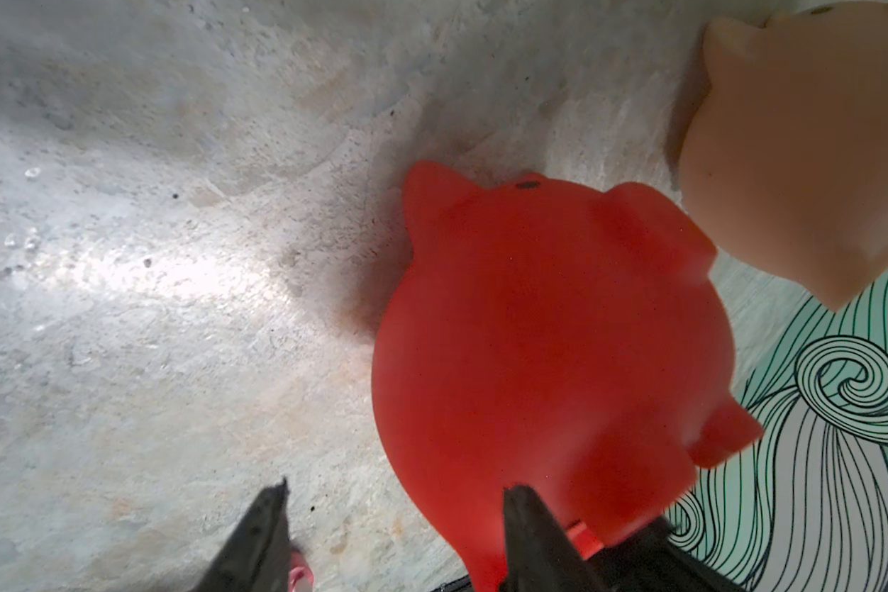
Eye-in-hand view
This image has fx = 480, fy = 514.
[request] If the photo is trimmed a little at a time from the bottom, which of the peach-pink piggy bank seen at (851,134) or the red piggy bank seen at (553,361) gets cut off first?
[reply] the red piggy bank
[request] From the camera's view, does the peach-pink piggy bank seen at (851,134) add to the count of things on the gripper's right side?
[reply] yes
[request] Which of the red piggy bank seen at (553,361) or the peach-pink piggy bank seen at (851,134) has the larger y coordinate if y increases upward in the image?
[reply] the peach-pink piggy bank
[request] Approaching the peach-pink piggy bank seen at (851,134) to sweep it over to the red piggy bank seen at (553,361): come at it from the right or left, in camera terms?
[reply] right
